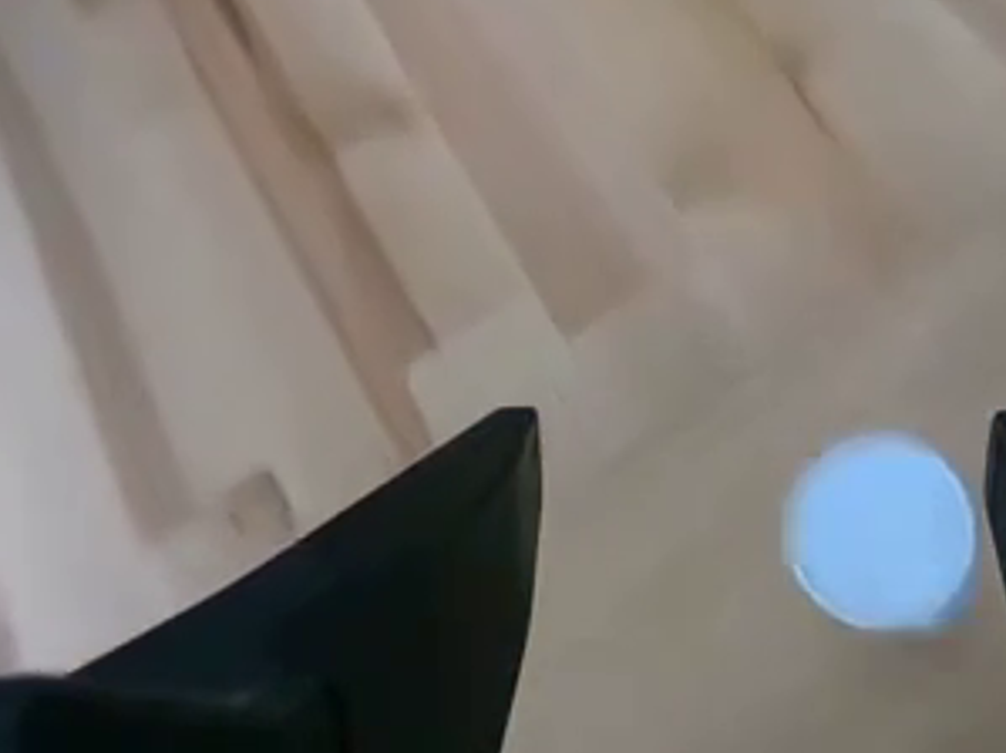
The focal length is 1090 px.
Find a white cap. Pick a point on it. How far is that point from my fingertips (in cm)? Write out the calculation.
Where the fingertips would meet: pixel (769, 456), depth ≈ 11.0 cm
White cap: pixel (879, 509), depth ≈ 14.9 cm
Forward = object depth - fingertip depth = 14.9 - 11.0 = 3.9 cm
Right of the fingertips ≈ 1.9 cm
Down from the fingertips ≈ 1.4 cm
Total distance = √(forward² + right² + down²) = √(3.9² + 1.9² + 1.4²) = 4.6 cm
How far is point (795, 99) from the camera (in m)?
0.295
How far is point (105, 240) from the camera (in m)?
0.338
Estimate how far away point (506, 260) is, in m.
0.301
